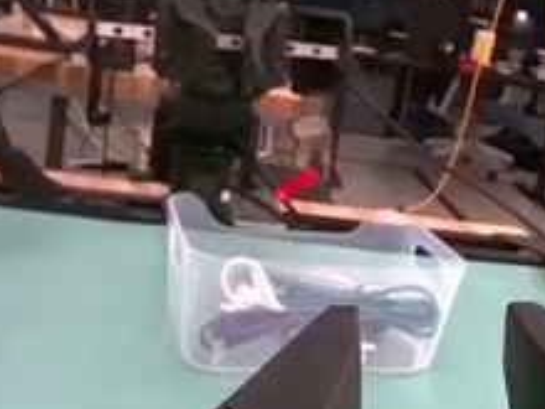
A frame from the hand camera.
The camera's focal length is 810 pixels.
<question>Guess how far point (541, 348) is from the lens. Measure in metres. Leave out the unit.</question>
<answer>0.088</answer>
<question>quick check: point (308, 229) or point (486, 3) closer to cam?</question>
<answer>point (308, 229)</answer>
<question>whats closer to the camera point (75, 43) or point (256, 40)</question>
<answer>point (256, 40)</answer>
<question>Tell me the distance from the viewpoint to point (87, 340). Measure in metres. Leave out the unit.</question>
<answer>0.533</answer>
